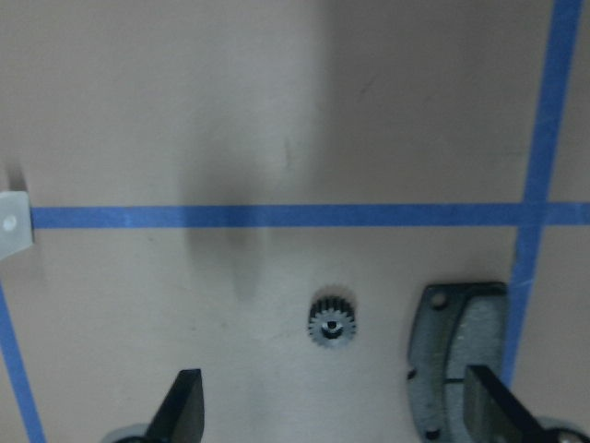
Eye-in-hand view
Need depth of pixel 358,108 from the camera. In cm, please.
18.4 centimetres
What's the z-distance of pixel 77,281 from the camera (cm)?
21.1 centimetres
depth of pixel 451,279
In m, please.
0.204 metres
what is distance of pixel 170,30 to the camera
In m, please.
0.177 metres
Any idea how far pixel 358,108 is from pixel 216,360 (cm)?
14.4 centimetres
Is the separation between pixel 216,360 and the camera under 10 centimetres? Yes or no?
no
